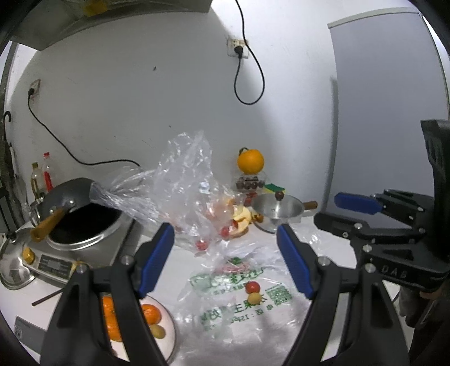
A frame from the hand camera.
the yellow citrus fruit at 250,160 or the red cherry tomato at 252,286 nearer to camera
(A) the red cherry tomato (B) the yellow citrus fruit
(A) the red cherry tomato
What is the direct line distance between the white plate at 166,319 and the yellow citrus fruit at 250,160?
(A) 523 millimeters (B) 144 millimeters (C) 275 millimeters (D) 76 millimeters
(A) 523 millimeters
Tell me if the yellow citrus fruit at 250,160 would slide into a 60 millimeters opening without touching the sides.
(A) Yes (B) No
(B) No
